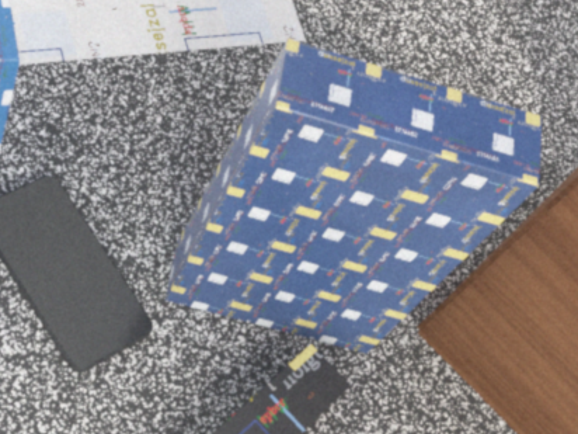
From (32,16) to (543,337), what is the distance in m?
0.507

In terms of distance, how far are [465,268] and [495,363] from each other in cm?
11.9

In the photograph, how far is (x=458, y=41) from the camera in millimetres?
1227

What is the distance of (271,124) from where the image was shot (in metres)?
0.774

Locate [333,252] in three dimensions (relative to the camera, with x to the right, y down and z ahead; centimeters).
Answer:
(3.1, 2.5, 90.1)

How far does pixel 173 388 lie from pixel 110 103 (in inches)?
10.15

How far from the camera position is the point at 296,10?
118.2 centimetres

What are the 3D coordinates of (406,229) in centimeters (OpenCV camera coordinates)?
(7.9, 0.9, 86.1)

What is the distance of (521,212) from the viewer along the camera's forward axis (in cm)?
115.7

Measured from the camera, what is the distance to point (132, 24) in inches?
43.96

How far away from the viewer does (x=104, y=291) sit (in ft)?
3.225

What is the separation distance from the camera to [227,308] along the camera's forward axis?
1.002 m

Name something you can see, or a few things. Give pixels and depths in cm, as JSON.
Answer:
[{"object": "phone", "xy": [65, 274], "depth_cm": 97.9}]

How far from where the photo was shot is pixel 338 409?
39.75 inches
